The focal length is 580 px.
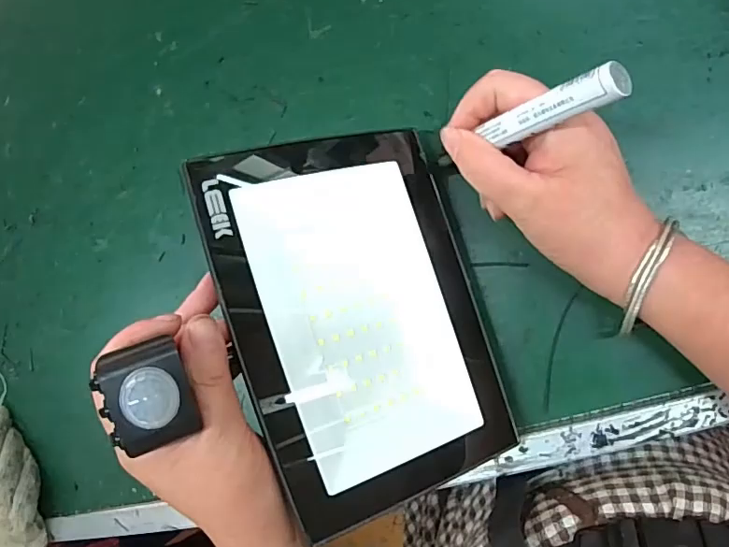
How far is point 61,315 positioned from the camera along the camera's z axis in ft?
1.373

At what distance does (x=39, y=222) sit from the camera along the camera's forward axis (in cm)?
42.6

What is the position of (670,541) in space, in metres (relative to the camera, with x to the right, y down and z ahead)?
(0.148, 0.126, 0.227)

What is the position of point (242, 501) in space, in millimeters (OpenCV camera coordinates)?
(-53, 95, 226)

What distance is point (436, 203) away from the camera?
1.032ft

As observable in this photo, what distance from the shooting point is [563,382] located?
0.309 m

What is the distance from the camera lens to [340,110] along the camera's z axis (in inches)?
13.66

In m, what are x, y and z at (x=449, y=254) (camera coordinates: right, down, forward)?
(0.045, -0.010, 0.307)

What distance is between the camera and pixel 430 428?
0.904 ft

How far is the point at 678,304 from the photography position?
23.8 centimetres

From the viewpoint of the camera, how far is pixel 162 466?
22.4 centimetres

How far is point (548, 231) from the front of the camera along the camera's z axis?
0.829 feet

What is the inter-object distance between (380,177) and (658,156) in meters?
0.159
